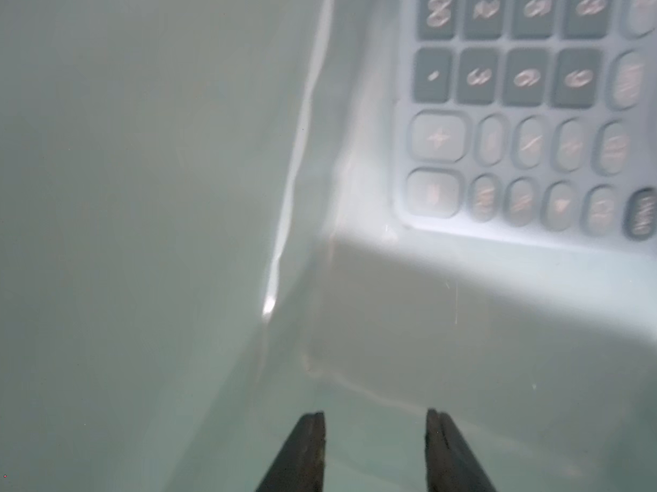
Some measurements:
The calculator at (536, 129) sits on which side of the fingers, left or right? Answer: Right, judging by the image.
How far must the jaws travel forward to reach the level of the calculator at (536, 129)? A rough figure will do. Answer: 71 mm from the fingertips.
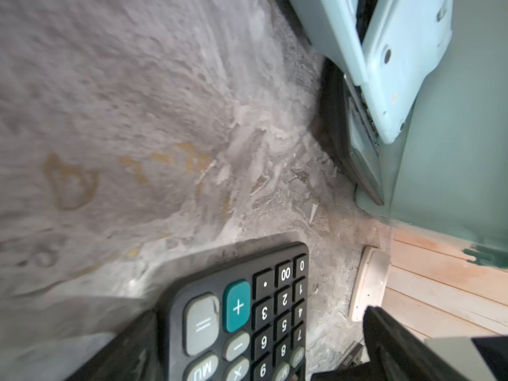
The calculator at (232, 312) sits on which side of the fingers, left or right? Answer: Left, judging by the image.
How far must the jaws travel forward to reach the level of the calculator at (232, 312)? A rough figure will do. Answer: 13 mm from the fingertips.
